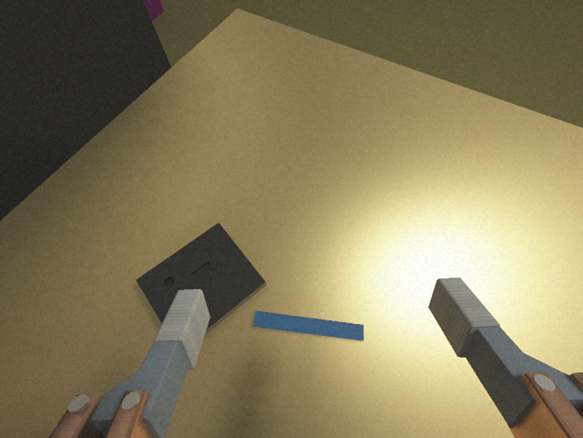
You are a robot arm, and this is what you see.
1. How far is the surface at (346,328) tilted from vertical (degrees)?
90
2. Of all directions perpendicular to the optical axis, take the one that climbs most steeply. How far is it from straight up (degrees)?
65
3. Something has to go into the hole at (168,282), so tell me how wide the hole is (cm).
1.0
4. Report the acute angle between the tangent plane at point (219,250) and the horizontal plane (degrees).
0
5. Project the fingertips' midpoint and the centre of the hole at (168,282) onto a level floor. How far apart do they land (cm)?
13.3
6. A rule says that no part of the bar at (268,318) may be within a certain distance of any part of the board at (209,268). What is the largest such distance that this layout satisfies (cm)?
1.3
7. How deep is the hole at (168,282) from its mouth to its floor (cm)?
0.6
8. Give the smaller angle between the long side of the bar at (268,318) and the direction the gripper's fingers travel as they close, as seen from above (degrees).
9
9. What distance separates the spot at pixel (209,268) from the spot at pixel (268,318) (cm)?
7.6
